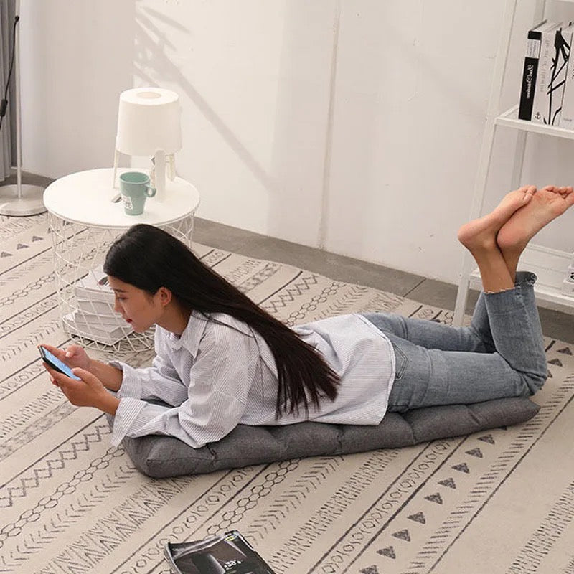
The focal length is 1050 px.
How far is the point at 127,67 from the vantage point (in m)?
3.68

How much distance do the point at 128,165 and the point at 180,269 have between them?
1688 millimetres

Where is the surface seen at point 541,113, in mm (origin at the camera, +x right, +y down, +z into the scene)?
(674, -459, 2785)

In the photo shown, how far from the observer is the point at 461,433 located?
2557 millimetres

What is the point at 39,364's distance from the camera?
2816 mm

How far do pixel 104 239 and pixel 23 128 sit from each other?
0.69 m

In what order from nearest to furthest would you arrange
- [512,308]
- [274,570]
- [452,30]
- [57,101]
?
[274,570], [512,308], [452,30], [57,101]

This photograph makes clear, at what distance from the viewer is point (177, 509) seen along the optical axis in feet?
7.49

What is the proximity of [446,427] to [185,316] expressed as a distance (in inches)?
27.3

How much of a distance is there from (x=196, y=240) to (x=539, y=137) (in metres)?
1.21

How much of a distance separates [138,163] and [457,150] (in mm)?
1229

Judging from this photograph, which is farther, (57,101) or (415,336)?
(57,101)

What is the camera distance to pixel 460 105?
3.15 metres

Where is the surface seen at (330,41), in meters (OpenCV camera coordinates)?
(0.14, -0.77, 3.28)

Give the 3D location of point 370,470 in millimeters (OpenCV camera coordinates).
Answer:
(194, 426, 2443)

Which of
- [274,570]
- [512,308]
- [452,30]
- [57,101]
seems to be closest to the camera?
[274,570]

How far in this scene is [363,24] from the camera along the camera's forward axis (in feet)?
10.5

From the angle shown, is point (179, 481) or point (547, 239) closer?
point (179, 481)

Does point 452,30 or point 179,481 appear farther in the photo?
point 452,30

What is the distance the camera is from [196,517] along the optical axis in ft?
7.41

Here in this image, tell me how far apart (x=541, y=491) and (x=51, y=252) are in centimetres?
181

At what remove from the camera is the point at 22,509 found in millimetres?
2258

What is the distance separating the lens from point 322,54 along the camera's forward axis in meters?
3.31
